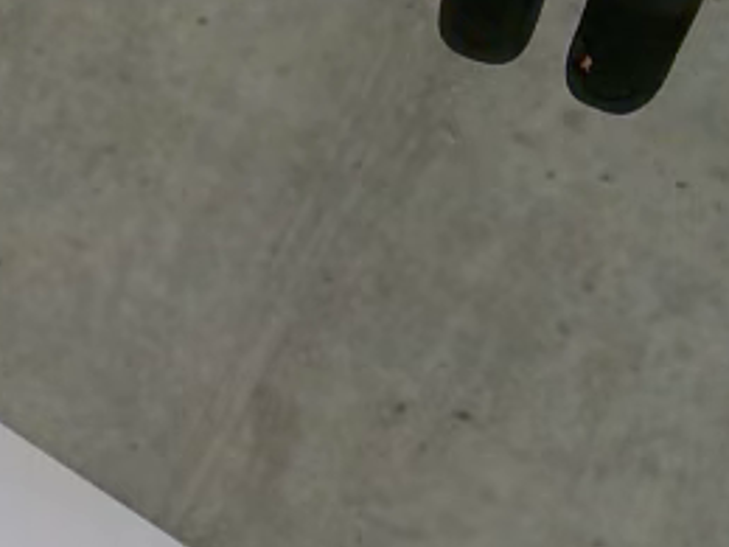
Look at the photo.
the surface at (x=464, y=307) depth from viewpoint: 690 mm
depth reading for the surface at (x=663, y=338): 662 mm
sensor-to-surface at (x=447, y=360) distance: 692 mm
Euclidean the surface at (x=264, y=265)–the surface at (x=447, y=360): 132 mm
the surface at (x=264, y=265) depth (from camera): 724 mm
